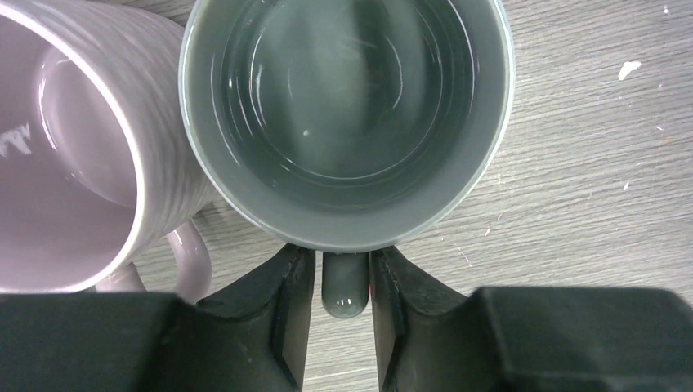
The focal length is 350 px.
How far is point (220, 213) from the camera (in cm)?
19.7
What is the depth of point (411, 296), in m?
0.080
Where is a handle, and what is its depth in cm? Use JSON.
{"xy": [191, 253], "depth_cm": 17.7}
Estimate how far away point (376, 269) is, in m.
0.104
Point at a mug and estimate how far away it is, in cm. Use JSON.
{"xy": [347, 94], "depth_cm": 17.3}
